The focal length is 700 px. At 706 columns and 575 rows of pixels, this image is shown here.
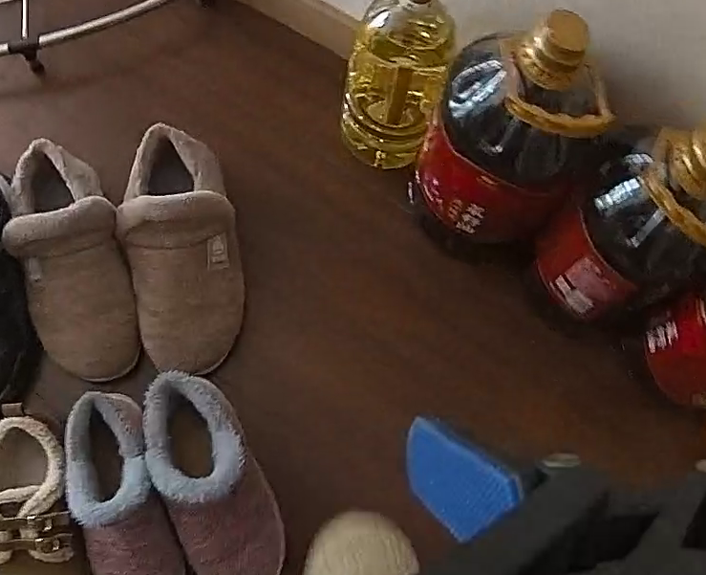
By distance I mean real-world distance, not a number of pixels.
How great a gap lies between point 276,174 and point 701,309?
1.684 feet

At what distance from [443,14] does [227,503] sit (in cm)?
51.7

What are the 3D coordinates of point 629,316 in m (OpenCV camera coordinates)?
(0.315, 0.034, 0.773)

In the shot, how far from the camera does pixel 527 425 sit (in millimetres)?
816

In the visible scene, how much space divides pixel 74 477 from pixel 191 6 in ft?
2.09

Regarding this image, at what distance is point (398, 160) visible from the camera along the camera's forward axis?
2.787 ft

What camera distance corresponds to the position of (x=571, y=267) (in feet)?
2.31

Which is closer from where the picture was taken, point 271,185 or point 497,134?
point 497,134

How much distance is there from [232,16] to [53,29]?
0.818ft

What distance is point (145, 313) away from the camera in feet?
2.43

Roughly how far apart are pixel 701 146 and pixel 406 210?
40.4 cm

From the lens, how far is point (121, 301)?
2.421 feet

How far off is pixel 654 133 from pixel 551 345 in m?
0.32

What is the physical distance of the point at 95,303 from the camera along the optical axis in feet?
2.37

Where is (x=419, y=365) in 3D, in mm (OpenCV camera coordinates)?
(78, 89, 821)

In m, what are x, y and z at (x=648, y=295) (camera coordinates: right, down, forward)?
(0.294, 0.010, 0.667)

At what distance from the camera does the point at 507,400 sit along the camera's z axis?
82.2cm

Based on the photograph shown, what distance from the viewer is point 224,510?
0.68m

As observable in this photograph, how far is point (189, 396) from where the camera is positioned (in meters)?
0.68

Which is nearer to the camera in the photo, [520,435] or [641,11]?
[641,11]

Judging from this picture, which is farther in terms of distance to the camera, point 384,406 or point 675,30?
point 384,406
